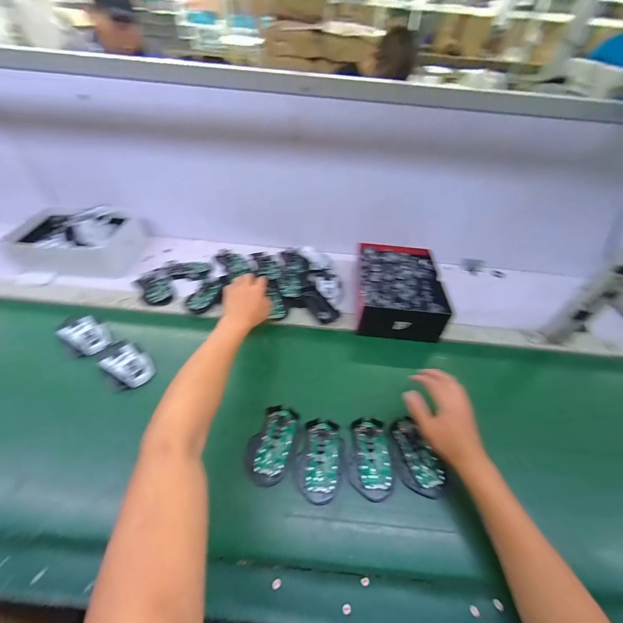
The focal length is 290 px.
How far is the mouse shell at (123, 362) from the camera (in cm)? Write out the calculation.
Edges: (108, 347), (148, 382)
Physical size ≈ 9.6 cm
Size in the image = √((148 - 108)² + (382 - 347)²) = 53 px
Depth = focal length · physical size / size in the image = 290 · 9.6 / 53 = 52.5 cm
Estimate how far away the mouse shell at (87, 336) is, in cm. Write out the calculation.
Edges: (68, 319), (102, 351)
Physical size ≈ 9.2 cm
Size in the image = √((102 - 68)² + (351 - 319)²) = 47 px
Depth = focal length · physical size / size in the image = 290 · 9.2 / 47 = 56.8 cm
